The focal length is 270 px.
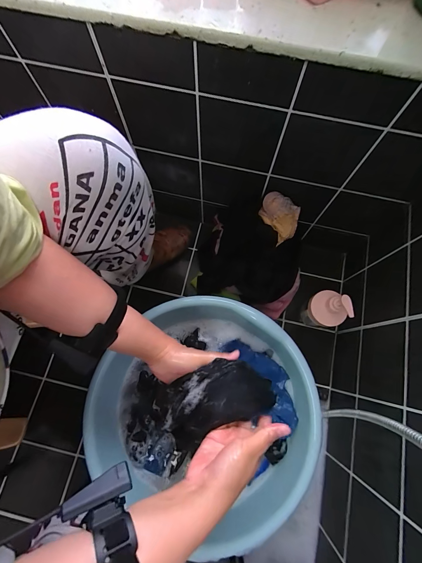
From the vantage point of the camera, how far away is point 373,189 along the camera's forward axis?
520 millimetres

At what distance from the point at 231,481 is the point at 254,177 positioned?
530 mm

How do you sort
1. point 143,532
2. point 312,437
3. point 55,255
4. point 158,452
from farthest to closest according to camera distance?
1. point 158,452
2. point 312,437
3. point 55,255
4. point 143,532

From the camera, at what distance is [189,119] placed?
472 mm

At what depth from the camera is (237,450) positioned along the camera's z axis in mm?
315

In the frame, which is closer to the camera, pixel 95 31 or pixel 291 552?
pixel 95 31

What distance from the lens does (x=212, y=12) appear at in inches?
14.32

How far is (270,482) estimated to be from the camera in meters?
0.524

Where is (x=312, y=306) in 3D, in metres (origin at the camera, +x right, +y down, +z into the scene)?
(0.244, 0.061, 0.639)

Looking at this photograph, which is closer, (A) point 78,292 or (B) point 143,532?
(B) point 143,532

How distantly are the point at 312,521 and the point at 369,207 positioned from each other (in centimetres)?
72.5

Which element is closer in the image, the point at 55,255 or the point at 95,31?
the point at 55,255

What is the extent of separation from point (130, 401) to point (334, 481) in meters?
0.504

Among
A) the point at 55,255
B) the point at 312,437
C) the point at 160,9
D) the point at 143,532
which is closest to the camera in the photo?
the point at 143,532

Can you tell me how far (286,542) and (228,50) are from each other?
924 millimetres

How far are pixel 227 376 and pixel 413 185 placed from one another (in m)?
0.470

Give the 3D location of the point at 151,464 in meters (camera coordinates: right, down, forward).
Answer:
(-0.125, 0.380, 0.556)

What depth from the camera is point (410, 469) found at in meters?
0.397

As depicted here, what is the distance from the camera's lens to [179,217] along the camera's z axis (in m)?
0.812

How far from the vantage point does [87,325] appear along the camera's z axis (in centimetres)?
34.5

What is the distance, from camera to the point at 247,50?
1.141ft

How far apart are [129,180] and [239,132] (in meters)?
0.247

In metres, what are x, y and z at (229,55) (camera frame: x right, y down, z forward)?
(0.025, -0.303, 0.358)
